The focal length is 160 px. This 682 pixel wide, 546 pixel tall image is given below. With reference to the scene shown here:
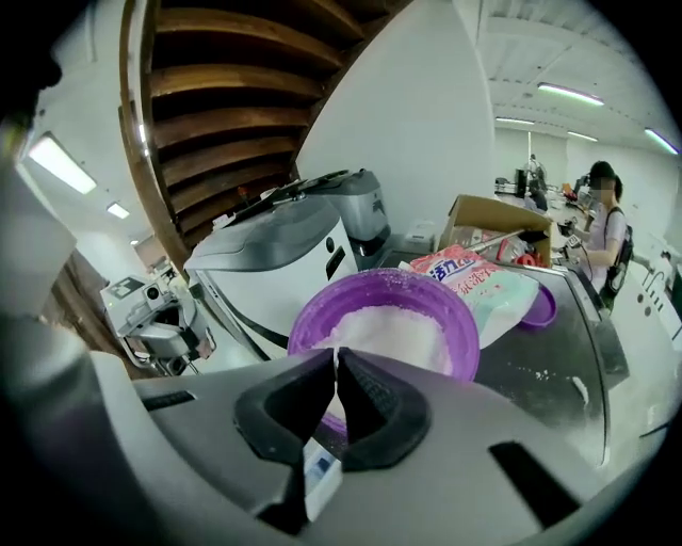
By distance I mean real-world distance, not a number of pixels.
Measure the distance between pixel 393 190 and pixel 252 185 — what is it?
136.1cm

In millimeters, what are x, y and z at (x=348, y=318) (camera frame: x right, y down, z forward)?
(10, 65, 213)

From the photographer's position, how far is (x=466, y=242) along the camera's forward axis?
686 mm

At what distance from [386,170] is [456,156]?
53.3cm

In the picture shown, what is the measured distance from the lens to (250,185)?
1.383 metres

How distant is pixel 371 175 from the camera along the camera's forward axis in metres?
0.985

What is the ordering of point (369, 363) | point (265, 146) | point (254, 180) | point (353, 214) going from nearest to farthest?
point (369, 363) → point (353, 214) → point (265, 146) → point (254, 180)

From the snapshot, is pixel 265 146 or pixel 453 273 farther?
pixel 265 146

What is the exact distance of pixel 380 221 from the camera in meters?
1.123

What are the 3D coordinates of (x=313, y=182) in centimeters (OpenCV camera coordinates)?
(-16.0, -50.8, 85.9)

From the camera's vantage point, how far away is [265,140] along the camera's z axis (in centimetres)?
106.3

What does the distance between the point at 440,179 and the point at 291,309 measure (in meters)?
1.290

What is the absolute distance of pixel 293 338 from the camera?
151 millimetres

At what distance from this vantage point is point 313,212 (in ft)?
1.557

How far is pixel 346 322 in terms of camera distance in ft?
0.693

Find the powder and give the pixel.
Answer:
(389, 336)

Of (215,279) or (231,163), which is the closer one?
(215,279)

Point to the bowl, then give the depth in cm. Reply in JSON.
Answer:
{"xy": [310, 315], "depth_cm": 17.4}

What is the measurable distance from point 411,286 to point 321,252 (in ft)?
1.154
